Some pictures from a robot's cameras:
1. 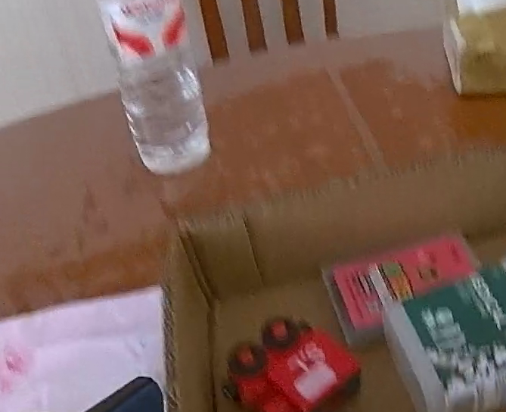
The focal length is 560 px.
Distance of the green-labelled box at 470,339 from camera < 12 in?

yes

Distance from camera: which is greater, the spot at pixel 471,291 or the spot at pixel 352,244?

the spot at pixel 352,244

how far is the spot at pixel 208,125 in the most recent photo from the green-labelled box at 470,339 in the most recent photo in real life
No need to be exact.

13 in

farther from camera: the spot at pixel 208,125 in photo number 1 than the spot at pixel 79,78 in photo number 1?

no

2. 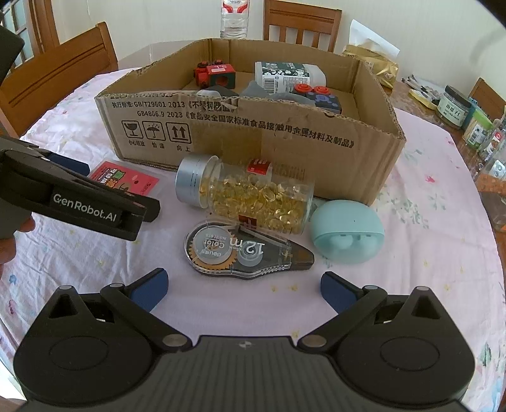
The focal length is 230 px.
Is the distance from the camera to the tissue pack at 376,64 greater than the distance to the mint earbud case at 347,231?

yes

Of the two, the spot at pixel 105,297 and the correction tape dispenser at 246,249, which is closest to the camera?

the spot at pixel 105,297

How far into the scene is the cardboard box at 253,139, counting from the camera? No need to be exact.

6 in

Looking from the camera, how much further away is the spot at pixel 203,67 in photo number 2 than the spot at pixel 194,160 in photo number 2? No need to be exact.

5 in

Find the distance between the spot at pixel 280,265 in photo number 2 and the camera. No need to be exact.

6 in

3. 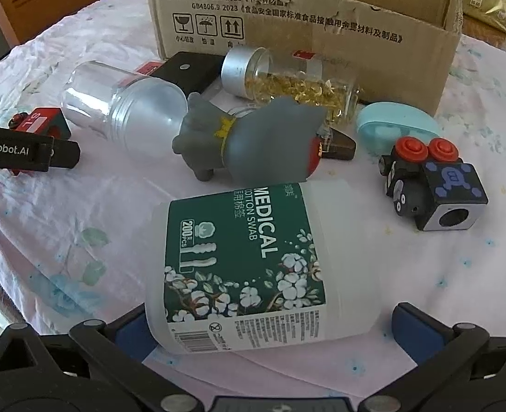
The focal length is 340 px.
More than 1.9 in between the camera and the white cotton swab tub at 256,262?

yes

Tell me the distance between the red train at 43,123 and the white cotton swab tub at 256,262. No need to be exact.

7 in

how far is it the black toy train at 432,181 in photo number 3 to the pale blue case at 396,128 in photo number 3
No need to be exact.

2 in

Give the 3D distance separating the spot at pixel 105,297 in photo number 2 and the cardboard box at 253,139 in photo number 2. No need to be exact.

5 in

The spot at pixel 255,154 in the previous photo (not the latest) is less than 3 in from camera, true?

no

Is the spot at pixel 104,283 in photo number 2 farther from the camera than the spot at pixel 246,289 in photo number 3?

yes

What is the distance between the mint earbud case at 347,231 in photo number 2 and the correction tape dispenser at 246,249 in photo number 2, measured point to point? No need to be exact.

3 in

